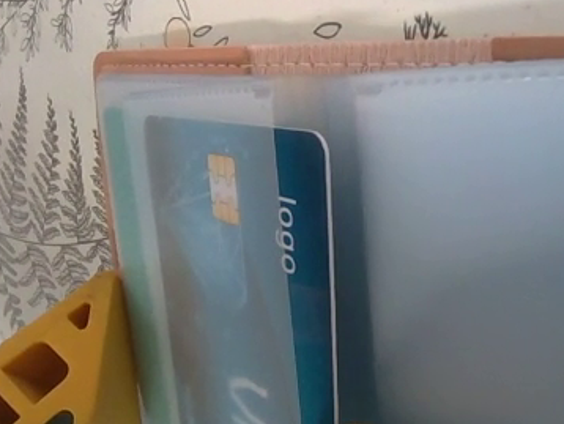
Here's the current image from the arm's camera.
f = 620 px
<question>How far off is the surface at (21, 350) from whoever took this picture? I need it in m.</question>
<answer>approximately 0.131 metres</answer>
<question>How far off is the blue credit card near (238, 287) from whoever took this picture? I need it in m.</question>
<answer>approximately 0.111 metres</answer>
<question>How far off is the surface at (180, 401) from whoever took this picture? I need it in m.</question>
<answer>approximately 0.134 metres</answer>
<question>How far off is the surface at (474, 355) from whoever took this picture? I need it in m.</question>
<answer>approximately 0.086 metres</answer>
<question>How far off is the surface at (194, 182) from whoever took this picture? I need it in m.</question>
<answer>approximately 0.116 metres</answer>
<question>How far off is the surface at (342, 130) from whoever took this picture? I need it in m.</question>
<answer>approximately 0.097 metres</answer>
